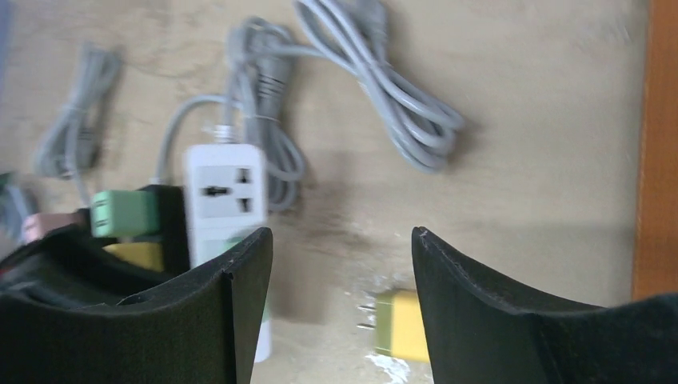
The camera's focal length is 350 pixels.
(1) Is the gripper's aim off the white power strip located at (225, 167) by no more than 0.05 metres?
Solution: No.
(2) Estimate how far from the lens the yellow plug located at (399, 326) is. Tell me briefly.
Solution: 0.226 metres from the camera.
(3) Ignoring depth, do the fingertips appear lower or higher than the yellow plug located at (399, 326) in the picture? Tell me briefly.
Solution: The fingertips are higher in the picture.
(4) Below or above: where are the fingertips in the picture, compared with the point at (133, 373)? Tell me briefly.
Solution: The fingertips appear above the point at (133, 373) in the picture.
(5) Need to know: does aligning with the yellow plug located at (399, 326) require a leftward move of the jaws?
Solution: No.
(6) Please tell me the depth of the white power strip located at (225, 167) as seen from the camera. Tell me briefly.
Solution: I'd estimate 0.226 metres.
